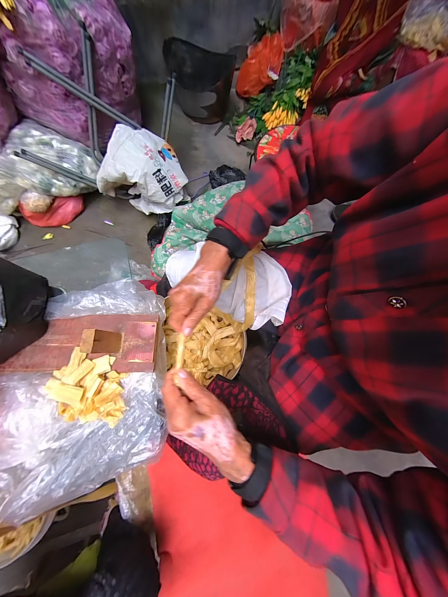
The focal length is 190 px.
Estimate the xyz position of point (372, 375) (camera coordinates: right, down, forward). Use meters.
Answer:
(0.173, 0.089, 0.222)

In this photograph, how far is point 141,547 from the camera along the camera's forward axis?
472 mm

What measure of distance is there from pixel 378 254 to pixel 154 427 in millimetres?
466

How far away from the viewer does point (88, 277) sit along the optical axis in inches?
35.76

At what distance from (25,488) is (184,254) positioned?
516mm

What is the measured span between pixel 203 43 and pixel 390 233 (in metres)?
1.616

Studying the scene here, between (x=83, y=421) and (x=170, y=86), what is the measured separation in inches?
44.94

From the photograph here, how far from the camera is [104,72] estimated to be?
758 millimetres

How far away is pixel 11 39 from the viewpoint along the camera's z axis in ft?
2.054

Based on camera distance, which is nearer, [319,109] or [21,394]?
[21,394]

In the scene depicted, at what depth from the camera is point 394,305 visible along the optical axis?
205mm

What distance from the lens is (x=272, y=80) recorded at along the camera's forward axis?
1.057 metres

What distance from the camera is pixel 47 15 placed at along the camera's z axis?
61.5 cm

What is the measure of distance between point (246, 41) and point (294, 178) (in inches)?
63.38

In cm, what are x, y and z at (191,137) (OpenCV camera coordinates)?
(-18.9, -94.8, 112.2)

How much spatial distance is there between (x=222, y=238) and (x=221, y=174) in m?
0.923

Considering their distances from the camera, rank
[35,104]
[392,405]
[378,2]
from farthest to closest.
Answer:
[378,2], [35,104], [392,405]

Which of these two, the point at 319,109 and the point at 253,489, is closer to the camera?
the point at 253,489

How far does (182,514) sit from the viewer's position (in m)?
0.589

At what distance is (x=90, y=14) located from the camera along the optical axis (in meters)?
0.668

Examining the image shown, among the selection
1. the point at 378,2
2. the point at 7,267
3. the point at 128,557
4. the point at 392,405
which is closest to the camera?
the point at 392,405

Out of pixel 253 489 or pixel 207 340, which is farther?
pixel 207 340

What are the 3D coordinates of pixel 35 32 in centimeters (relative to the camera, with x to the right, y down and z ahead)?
(-62.1, -87.4, 62.7)
